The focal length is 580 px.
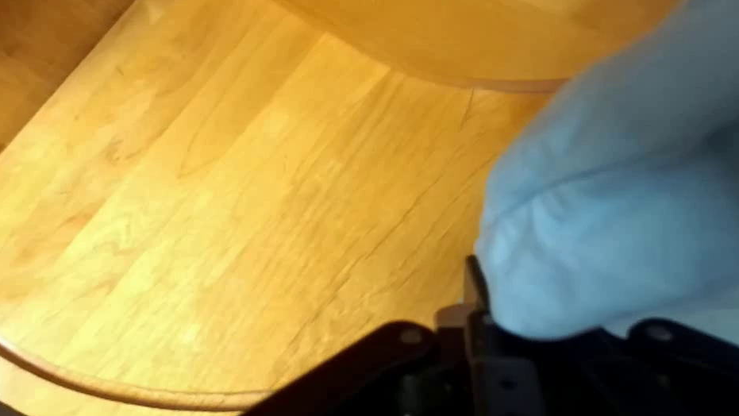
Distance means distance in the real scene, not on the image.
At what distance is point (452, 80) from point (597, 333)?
0.588 ft

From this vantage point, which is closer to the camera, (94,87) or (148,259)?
(148,259)

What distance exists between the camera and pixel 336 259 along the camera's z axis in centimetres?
26.6

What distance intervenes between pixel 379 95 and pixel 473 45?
2.05 inches

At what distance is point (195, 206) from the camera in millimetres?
311

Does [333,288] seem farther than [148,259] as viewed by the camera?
No

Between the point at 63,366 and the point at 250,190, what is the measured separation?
0.131 m

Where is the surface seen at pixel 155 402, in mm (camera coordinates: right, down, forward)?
(-99, 91, 275)

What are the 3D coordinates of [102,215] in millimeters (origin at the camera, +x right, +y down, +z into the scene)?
(-149, 4, 334)

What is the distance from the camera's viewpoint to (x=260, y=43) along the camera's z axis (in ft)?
1.115

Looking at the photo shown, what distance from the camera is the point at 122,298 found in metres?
0.305

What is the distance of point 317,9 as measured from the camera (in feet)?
1.051

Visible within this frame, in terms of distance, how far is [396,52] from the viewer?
292 mm

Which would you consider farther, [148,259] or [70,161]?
[70,161]

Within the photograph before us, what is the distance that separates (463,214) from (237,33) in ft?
0.619

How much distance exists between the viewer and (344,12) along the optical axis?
1.021 ft

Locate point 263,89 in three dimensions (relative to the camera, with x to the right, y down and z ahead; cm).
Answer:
(-5.8, -6.5, 32.5)

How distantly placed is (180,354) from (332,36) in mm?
182

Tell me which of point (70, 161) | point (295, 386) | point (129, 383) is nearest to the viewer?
point (295, 386)

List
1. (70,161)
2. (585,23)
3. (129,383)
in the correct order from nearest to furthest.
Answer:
(585,23)
(129,383)
(70,161)

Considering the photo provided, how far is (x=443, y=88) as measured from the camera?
27.9 centimetres

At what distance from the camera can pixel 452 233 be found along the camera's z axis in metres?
0.248

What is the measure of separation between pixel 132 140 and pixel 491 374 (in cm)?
30.5
